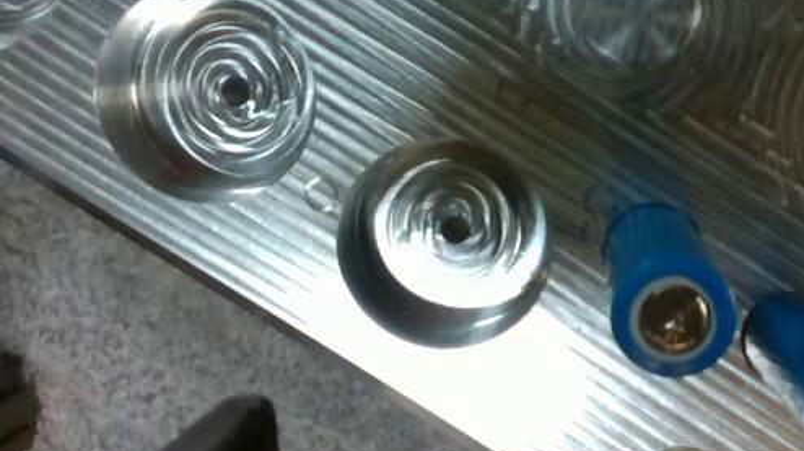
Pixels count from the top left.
Query: From the camera's perspective, is 'to the left of the blue cylinder @ x=674, y=311' a wrong description of where the metal fixture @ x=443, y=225 is?
Result: no
Query: If you numbered the blue cylinder @ x=674, y=311 and the metal fixture from right to left, which would get number 1: the metal fixture or the blue cylinder @ x=674, y=311?
Result: the blue cylinder
